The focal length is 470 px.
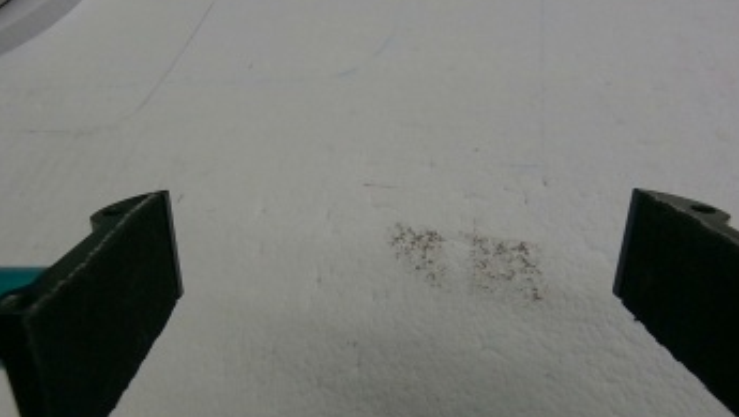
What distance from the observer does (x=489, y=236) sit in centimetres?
16.1

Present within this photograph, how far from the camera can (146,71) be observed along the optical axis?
0.872 ft

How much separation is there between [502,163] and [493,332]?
6.5cm

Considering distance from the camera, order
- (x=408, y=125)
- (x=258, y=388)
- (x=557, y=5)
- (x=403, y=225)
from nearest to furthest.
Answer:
(x=258, y=388)
(x=403, y=225)
(x=408, y=125)
(x=557, y=5)

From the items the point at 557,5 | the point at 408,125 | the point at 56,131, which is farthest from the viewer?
the point at 56,131

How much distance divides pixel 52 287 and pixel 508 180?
5.77 inches

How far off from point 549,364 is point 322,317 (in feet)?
0.230

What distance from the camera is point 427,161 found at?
0.607 feet

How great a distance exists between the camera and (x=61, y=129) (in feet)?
0.824

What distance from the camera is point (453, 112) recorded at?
197 mm

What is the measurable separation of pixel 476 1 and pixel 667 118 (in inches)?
4.40

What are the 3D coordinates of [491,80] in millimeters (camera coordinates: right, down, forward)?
(53, -56, 203)

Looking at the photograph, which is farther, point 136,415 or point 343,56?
point 343,56

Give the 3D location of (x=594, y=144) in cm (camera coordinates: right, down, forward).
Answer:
(8.2, -2.4, 17.3)

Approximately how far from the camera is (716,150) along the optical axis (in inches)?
6.38

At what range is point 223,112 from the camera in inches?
9.01

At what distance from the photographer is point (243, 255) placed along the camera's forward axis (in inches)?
6.97

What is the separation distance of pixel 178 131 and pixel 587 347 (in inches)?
7.80

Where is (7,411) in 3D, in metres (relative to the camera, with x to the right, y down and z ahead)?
(-0.128, 0.072, 0.160)

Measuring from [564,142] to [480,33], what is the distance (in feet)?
0.254

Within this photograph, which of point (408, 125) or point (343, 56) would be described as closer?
point (408, 125)

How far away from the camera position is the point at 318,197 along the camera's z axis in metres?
0.185
